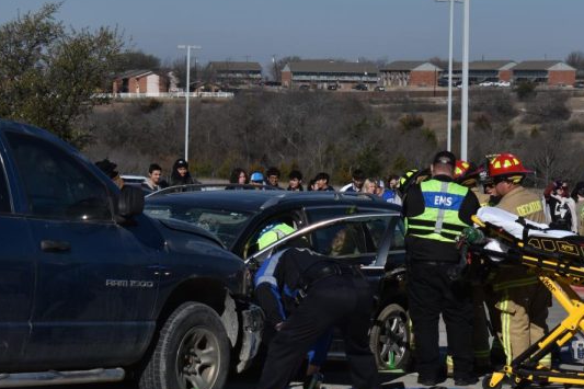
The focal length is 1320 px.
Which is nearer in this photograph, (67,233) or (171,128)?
(67,233)

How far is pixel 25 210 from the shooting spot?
814 centimetres

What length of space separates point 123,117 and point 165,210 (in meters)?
62.0

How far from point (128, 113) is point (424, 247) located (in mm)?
65224

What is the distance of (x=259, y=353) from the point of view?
35.1 feet

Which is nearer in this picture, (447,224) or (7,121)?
(7,121)

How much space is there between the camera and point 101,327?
8.53 m

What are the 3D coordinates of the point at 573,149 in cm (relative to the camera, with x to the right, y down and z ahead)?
(1425, -227, 6665)

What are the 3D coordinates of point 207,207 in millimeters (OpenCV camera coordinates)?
(-715, 111, 11228)

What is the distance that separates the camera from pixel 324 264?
8499mm

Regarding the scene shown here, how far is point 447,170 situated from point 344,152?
5167cm

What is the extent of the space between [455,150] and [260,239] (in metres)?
55.5

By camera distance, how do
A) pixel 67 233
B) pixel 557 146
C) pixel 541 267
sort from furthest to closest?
pixel 557 146, pixel 541 267, pixel 67 233

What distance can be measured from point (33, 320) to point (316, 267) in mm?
1793

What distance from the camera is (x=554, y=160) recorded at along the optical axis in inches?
2397

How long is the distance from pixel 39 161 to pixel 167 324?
1.46 meters

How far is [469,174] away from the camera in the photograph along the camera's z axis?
1205 cm

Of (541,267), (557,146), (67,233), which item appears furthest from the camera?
(557,146)

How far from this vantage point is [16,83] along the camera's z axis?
101 ft

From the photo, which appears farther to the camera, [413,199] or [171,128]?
[171,128]

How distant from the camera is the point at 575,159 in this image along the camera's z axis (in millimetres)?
63791

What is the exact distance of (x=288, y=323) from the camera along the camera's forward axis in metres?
8.43

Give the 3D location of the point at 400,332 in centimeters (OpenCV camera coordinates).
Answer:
(97, 124, 1184)
